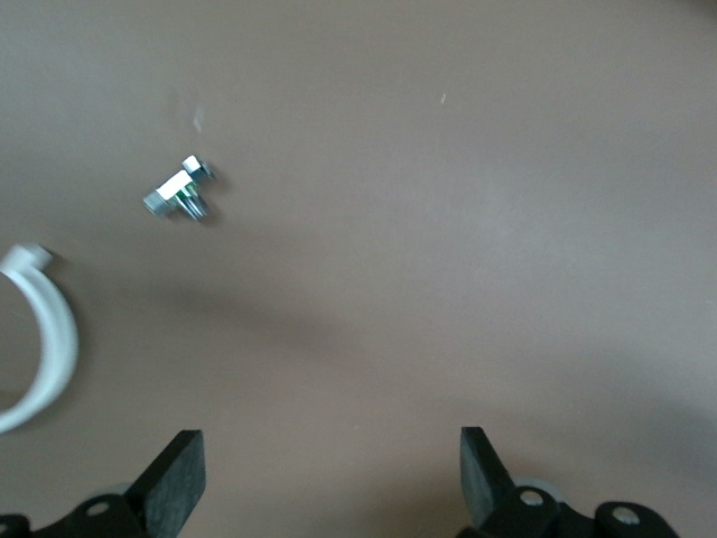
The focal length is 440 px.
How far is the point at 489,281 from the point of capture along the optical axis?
40.3 centimetres

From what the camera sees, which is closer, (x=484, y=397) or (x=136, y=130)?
(x=136, y=130)

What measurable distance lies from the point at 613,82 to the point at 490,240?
0.585 feet

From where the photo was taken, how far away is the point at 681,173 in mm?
404

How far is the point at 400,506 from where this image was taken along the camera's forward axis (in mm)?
428

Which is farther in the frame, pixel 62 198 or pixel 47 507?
pixel 47 507

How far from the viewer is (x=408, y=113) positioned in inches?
14.76

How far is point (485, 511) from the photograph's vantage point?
0.118 meters

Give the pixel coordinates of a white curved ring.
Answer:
(49, 349)

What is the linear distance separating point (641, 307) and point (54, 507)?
0.585 m

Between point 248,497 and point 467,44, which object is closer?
point 467,44

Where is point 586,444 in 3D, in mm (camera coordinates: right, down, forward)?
(227, 173, 436)

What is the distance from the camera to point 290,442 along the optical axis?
0.409m

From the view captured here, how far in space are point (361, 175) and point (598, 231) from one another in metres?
0.229

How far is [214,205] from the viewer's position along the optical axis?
0.372 m

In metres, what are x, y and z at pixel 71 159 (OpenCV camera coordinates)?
(-0.241, -0.095, 0.357)

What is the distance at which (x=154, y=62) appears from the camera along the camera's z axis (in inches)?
13.85

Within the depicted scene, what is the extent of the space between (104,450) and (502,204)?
16.81 inches
